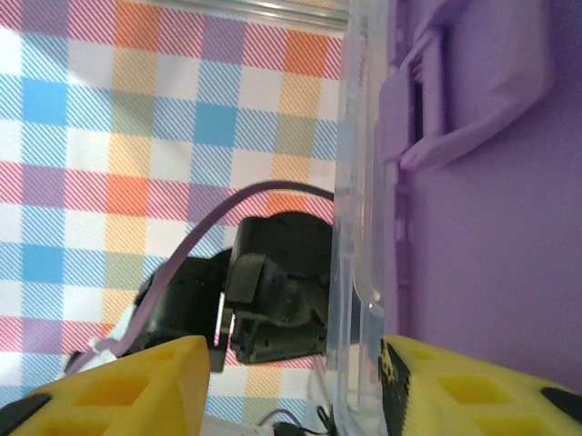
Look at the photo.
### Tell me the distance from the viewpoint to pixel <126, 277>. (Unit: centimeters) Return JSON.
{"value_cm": 80.2}

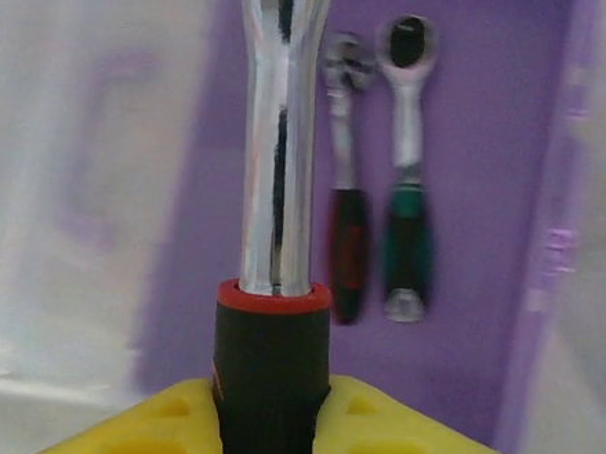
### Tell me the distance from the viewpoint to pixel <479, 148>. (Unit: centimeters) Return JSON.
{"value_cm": 27.0}

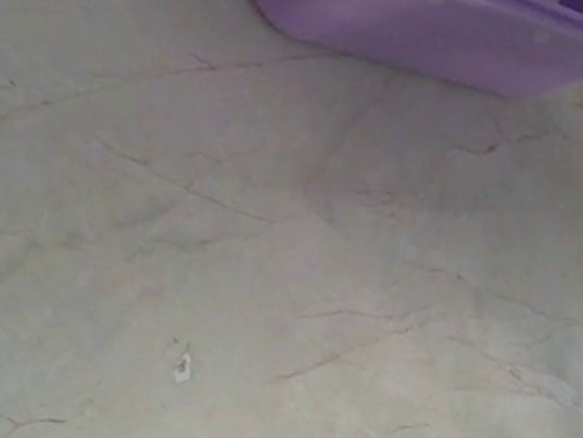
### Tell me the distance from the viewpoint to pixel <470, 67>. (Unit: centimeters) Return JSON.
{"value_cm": 27.8}

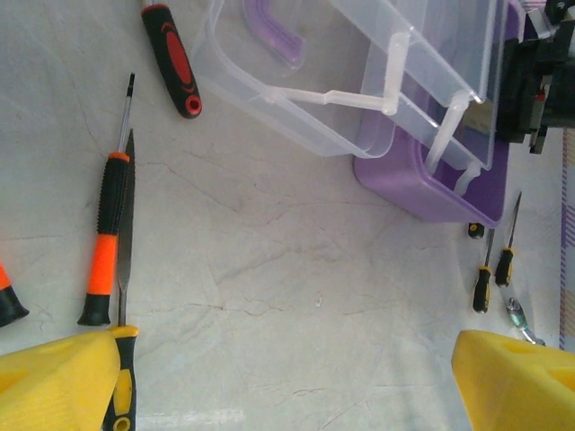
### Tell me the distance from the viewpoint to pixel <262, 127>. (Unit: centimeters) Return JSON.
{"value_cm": 26.7}

